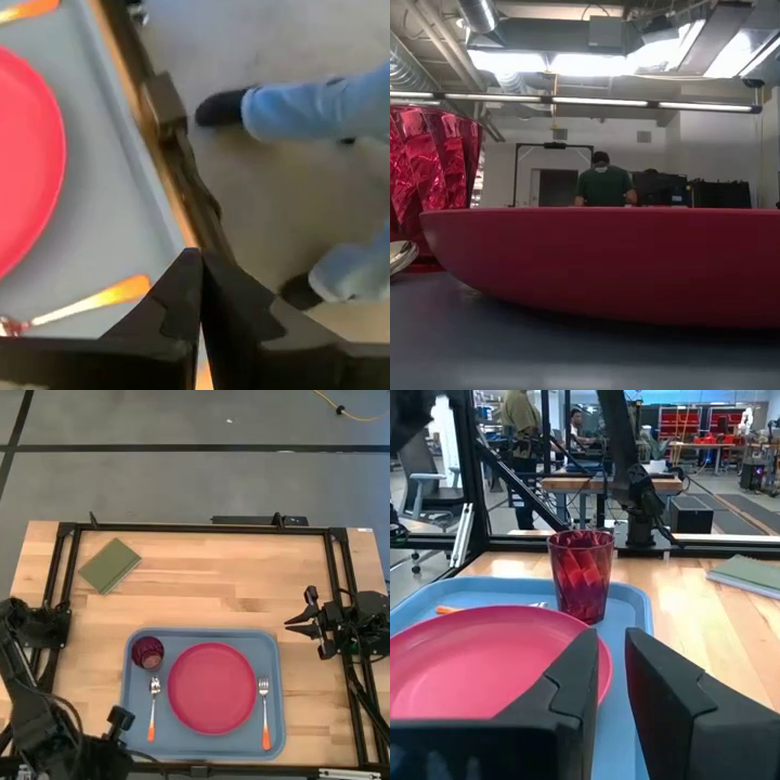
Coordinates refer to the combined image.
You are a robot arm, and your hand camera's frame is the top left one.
[request] Please determine how far apart the spoon at (109, 295) and pixel (130, 195) are. Use inches. Digits only.
[reply] 3.6
[request] Checking: how far is the spoon at (109, 295) from my camera right now? Use inches. Digits only.
[reply] 12.8
[request] Depth reading at pixel (36, 183)? Use inches. Digits only.
[reply] 13.2
[request] Tell me if pixel (154, 325) is nearer to the camera than 1.3 inches. (yes/no)
[reply] no
[request] Say the depth of pixel (43, 190). Use inches. Digits only.
[reply] 12.9
[request] Pixel (130, 195) — depth? Use inches. Digits only.
[reply] 13.6
